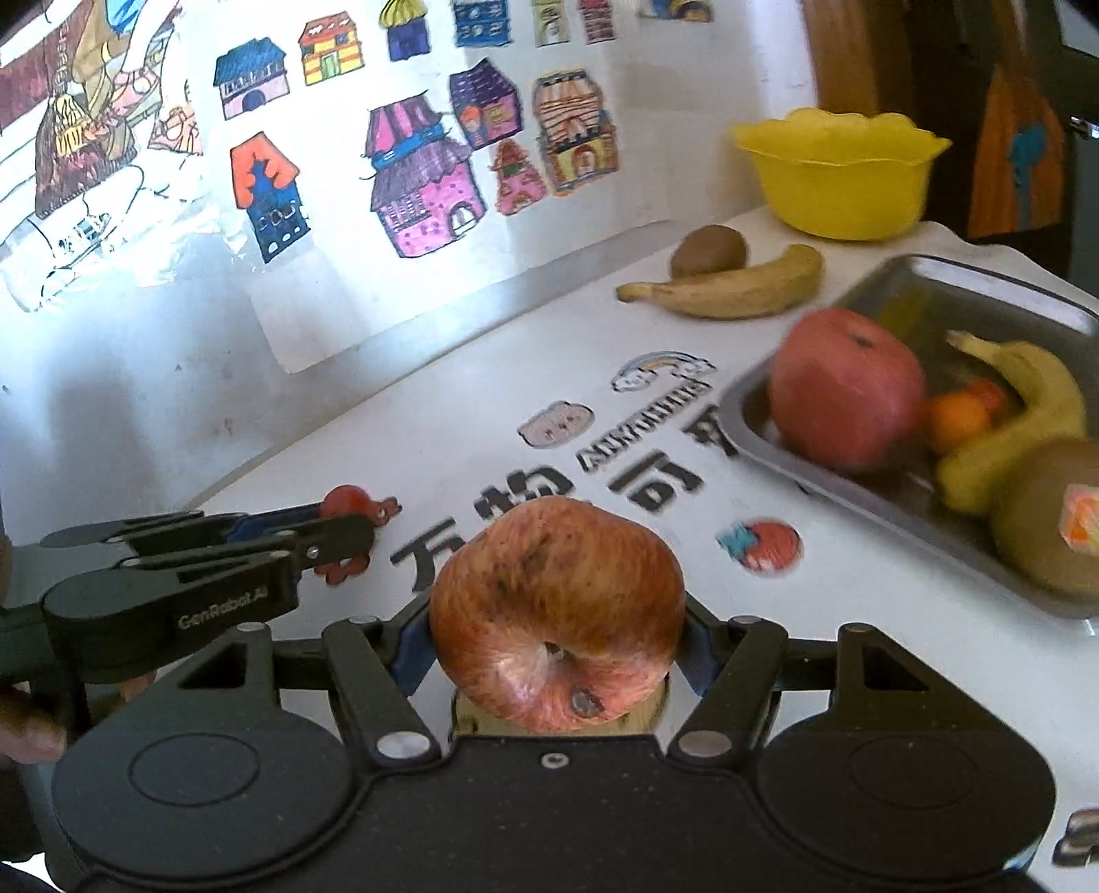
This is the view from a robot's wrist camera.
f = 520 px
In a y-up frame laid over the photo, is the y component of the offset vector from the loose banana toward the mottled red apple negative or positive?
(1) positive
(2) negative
2
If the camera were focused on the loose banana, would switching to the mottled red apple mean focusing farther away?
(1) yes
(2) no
2
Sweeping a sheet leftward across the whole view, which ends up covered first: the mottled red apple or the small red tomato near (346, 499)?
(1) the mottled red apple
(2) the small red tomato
1
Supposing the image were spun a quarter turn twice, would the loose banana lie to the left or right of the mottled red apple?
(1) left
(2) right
1
